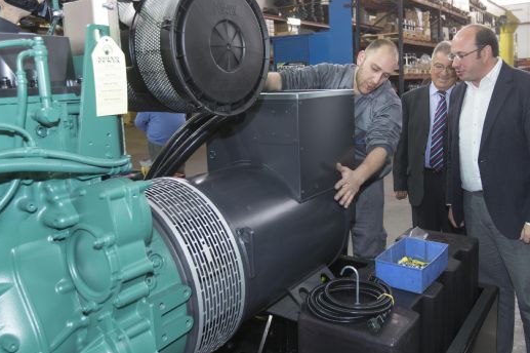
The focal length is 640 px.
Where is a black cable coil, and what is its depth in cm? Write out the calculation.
Position in the image: (344, 305)
Opposite edges: (307, 300), (393, 305)
Size in pixels = sqrt((393 - 307)**2 + (305 - 300)**2) = 86 px
Real size ~ 25.9 cm
Distance = focal length * real size / size in pixels = 640 * 25.9 / 86 = 192.7 cm
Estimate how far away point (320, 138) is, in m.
2.310
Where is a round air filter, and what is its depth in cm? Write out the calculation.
Position in the image: (196, 44)
Opposite edges: (120, 15), (267, 71)
Size in pixels = sqrt((267 - 120)**2 + (71 - 15)**2) = 157 px
Real size ~ 46.6 cm
Distance = focal length * real size / size in pixels = 640 * 46.6 / 157 = 190.0 cm
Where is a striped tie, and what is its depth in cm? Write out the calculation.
Position in the image: (439, 134)
Opposite edges: (436, 171), (442, 91)
Size in pixels = sqrt((442 - 436)**2 + (171 - 91)**2) = 80 px
Real size ~ 46.1 cm
Distance = focal length * real size / size in pixels = 640 * 46.1 / 80 = 368.8 cm
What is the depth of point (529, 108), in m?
2.676
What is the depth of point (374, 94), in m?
2.871
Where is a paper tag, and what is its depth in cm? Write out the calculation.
Position in the image: (110, 78)
Opposite edges: (106, 37), (113, 114)
Size in pixels = sqrt((113 - 106)**2 + (114 - 37)**2) = 77 px
Real size ~ 20.4 cm
Distance = focal length * real size / size in pixels = 640 * 20.4 / 77 = 169.6 cm
